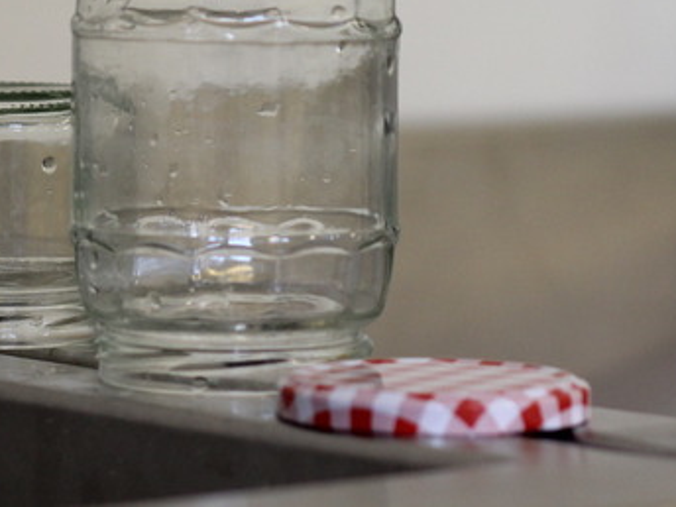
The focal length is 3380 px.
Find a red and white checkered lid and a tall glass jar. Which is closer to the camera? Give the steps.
Red and white checkered lid: pixel (435, 397), depth ≈ 74.5 cm
Tall glass jar: pixel (234, 148), depth ≈ 82.2 cm
Compare the depths: 74.5 < 82.2
Closer: red and white checkered lid
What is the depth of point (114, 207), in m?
0.819
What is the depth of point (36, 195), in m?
0.893
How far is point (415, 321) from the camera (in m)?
1.539
